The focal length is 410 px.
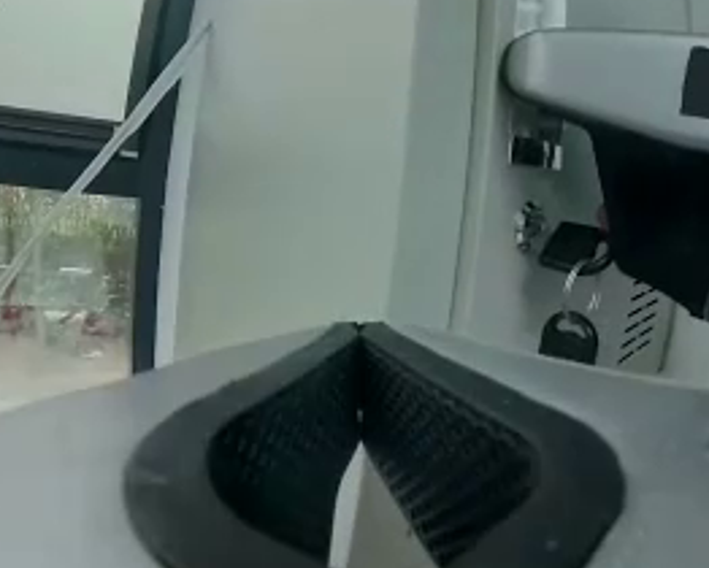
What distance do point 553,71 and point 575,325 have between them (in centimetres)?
11.5

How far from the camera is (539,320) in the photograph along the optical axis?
0.608ft

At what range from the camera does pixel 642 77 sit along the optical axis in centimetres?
8.8

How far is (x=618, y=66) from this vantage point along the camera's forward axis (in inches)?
3.59

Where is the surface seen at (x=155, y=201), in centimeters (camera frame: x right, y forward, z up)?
(-35.8, 68.8, 13.0)

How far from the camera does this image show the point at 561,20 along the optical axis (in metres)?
0.144

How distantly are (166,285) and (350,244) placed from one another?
658mm

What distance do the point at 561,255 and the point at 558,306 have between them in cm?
4.0

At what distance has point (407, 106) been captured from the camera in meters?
0.121

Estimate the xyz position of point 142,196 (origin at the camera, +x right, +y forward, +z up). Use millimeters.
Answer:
(-380, 676, 137)

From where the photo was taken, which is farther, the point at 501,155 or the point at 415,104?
the point at 501,155

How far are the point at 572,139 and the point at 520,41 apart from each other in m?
0.072

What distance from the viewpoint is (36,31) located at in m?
0.559

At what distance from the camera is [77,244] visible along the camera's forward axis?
807mm

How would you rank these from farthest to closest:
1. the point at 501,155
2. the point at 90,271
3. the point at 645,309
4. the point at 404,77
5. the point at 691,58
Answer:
the point at 90,271, the point at 645,309, the point at 501,155, the point at 404,77, the point at 691,58

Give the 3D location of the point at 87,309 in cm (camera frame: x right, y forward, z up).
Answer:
(-59.9, 87.5, -9.4)

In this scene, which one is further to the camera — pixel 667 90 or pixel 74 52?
pixel 74 52

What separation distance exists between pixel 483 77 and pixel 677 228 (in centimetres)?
9.3

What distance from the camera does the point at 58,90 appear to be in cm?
62.0

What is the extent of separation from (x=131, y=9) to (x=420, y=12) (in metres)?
0.809

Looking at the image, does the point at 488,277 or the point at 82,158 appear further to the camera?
the point at 82,158

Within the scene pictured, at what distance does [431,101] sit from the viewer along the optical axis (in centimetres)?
12.4

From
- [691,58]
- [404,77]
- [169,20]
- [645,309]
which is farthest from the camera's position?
[169,20]
